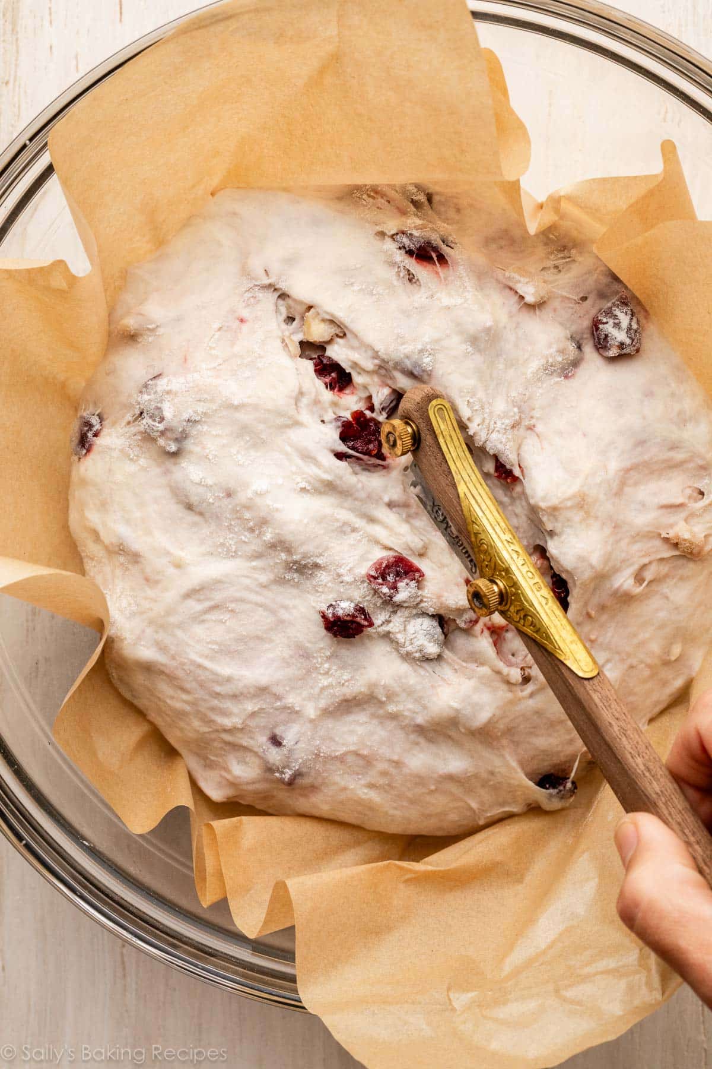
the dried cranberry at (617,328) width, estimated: 0.012 m
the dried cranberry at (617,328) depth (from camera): 0.354 m
